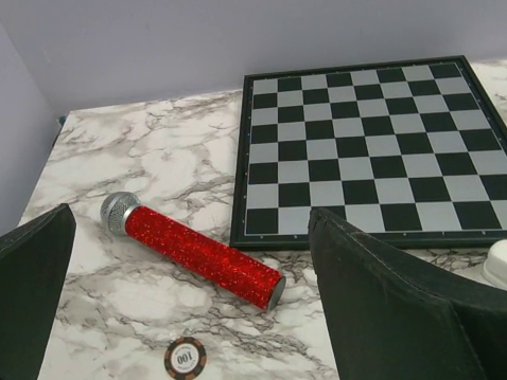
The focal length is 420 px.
side shift to align with the red glitter microphone at (258, 283): right 5 cm
remaining stroke from the fingertips to the red glitter microphone at (258, 283): 8 cm
